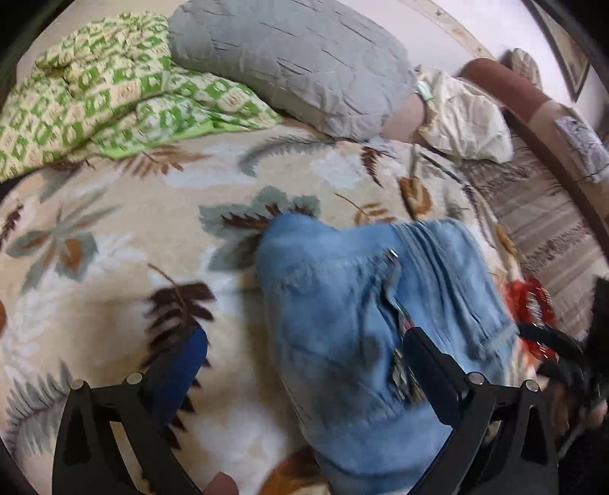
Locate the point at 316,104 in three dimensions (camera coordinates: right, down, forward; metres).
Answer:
(0.023, -0.284, 0.353)

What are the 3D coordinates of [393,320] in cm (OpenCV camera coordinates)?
(5.5, 3.6, 13.3)

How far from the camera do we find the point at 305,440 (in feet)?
0.47

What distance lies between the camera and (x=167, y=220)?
21.6 cm

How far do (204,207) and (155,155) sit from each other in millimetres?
136

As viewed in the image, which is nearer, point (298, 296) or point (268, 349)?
point (298, 296)

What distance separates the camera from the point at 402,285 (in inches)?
5.95

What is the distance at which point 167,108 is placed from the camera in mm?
264

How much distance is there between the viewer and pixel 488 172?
52.7cm

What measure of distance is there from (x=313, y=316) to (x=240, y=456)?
0.402ft

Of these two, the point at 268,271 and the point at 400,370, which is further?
the point at 268,271

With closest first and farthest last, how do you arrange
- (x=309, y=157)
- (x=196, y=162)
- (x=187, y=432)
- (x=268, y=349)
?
(x=187, y=432) → (x=268, y=349) → (x=196, y=162) → (x=309, y=157)

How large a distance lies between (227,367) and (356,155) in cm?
40.6

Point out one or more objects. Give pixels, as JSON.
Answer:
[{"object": "striped cover", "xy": [547, 229]}]

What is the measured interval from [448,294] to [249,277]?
6.73 inches

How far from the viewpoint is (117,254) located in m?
0.17

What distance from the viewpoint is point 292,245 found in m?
0.16

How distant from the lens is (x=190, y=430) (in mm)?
122
